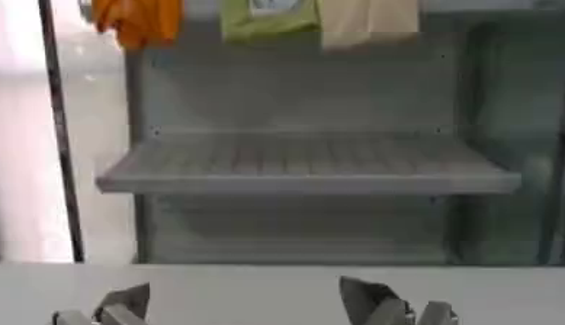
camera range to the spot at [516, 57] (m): 1.119
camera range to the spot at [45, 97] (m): 1.597
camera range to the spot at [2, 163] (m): 1.663
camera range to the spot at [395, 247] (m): 1.429
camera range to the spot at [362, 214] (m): 1.402
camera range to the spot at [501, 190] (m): 1.035
